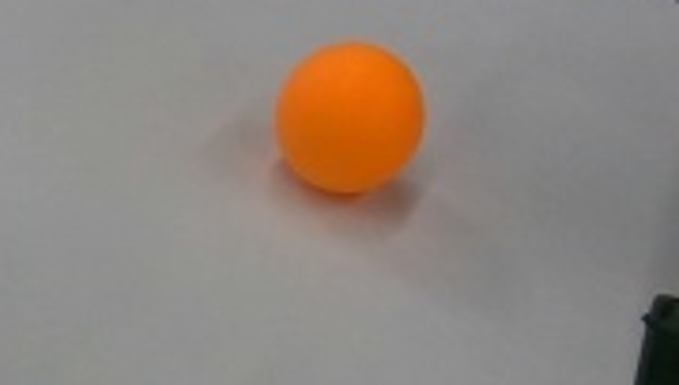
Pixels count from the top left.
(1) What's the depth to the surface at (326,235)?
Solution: I'd say 22.5 cm.
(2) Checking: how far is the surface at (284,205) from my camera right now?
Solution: Estimated at 23.0 cm.
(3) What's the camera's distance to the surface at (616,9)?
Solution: It's about 40.7 cm away.
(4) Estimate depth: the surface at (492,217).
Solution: The camera is 25.2 cm from the surface at (492,217).
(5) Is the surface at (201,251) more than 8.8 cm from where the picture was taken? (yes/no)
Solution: Yes
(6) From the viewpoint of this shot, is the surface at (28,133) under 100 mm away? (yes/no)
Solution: No
